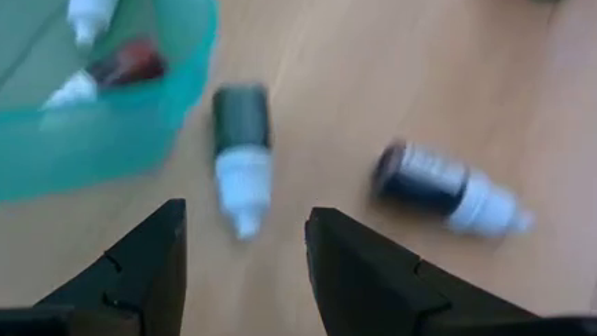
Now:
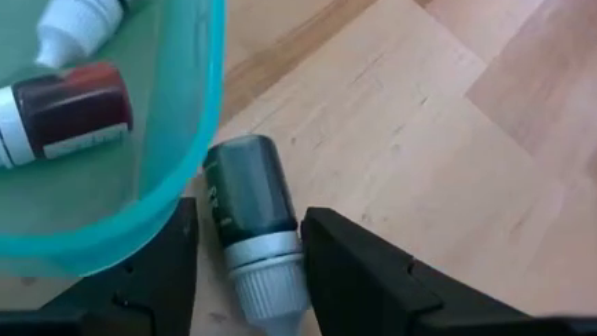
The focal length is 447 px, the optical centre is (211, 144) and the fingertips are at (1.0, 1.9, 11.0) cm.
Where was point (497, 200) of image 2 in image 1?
[393, 16]
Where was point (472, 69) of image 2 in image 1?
out of view
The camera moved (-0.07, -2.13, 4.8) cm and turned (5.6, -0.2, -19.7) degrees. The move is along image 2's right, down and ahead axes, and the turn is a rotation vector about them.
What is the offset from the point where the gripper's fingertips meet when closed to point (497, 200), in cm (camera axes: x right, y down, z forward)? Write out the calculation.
Same point in image 1: (393, 16)
Lens distortion: small
With the camera's turn undone = (393, 16) rotated by (-5.6, 0.2, 19.7) degrees = (417, 129)
Disparity in x = 417 - 497 = -80 px
Pixels from centre = 417 - 211 = 206 px
Depth = (focal length * move right - pixels from centre * move ahead) / disparity = (447 * (-0.07) - 206 * 4.8) / (-80) = (-31.29 - 988.8) / (-80) = -1020.09 / (-80) = 12.8 cm
Right of the camera = (x - centre x) * depth / focal length = (497 - 211) * 12.8 / 447 = 8.2 cm
Down from the camera = (y - centre y) * depth / focal length = (200 - 144) * 12.8 / 447 = 1.6 cm
From the fingertips = (right, down, depth) - fingertips = (8.2, 1.6, 12.8) - (1.0, 1.9, 11.0) = (7.2, -0.3, 1.8) cm
Would closing now pinch that exact spot? no
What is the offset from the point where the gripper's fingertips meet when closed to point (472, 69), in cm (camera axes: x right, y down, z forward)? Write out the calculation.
Same point in image 1: out of view, so can't triangulate
Depth by eye ~ 14.0 cm
Right of the camera = (x - centre x) * depth / focal length = (472 - 211) * 14.0 / 447 = 8.2 cm
Down from the camera = (y - centre y) * depth / focal length = (69 - 144) * 14.0 / 447 = -2.3 cm
From the fingertips = (right, down, depth) - fingertips = (8.2, -2.3, 14.0) - (1.0, 1.9, 11.0) = (7.2, -4.2, 3.0) cm
Would closing now pinch that exact spot? no
